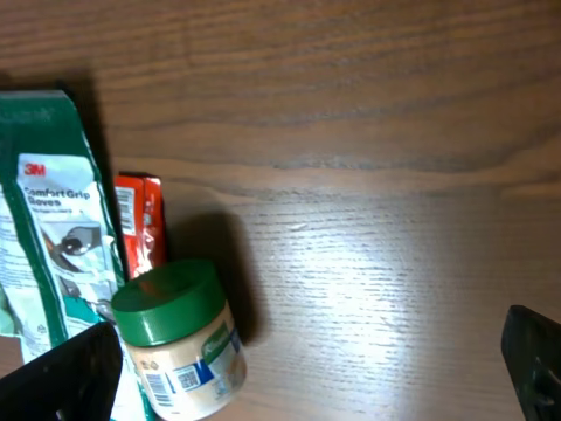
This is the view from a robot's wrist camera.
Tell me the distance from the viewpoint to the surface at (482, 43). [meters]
0.171 m
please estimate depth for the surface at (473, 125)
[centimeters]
18.4 cm
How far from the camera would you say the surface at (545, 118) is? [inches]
6.8 in
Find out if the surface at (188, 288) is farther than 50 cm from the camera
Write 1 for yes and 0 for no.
0
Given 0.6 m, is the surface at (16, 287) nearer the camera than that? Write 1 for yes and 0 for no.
1
